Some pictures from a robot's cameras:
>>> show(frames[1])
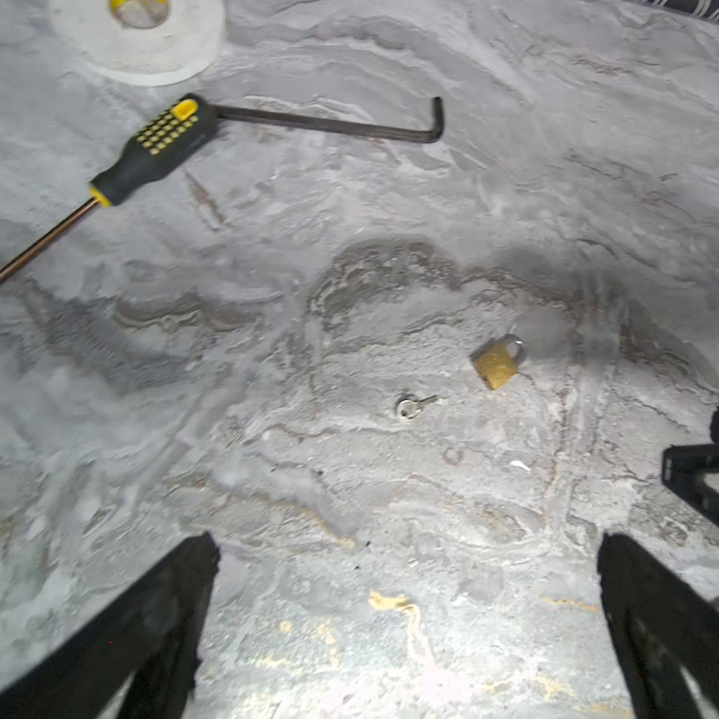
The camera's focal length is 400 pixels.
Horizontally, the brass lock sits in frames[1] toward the right.
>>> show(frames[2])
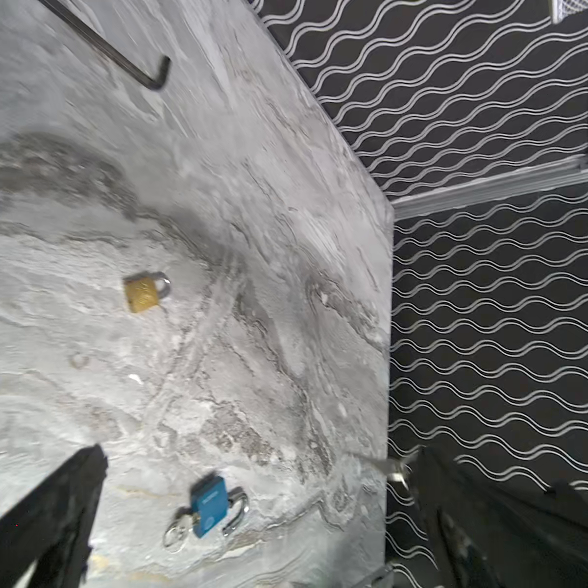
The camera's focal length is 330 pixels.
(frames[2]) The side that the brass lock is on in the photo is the left.
